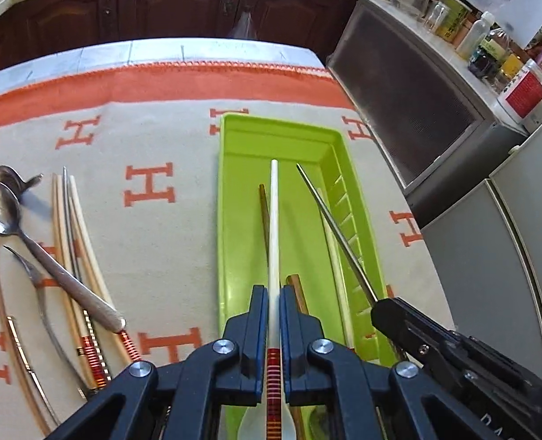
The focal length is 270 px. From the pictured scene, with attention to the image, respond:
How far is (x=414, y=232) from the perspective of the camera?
0.917ft

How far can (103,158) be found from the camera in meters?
0.226

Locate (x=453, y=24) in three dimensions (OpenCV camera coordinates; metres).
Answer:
(0.586, -0.634, 0.556)

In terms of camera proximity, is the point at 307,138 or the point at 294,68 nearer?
the point at 307,138

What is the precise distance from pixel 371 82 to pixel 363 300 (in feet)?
2.381

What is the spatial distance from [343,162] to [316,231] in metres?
0.070

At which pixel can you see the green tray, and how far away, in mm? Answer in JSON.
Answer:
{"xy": [237, 216], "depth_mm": 231}

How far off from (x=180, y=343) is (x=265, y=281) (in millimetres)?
82

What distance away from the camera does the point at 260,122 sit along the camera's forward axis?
23.8 cm

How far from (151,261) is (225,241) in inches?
2.46

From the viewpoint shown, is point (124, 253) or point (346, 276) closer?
point (124, 253)

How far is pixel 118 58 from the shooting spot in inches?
12.27

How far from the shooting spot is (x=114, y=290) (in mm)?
176

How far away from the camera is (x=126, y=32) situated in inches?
23.01

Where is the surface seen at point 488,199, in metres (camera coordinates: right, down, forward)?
(0.454, -0.042, 0.434)

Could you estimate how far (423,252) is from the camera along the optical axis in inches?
10.62

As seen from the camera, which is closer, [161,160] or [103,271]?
[103,271]

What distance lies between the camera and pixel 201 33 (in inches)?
27.11

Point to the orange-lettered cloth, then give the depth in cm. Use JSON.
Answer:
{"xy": [158, 224], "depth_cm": 21.1}
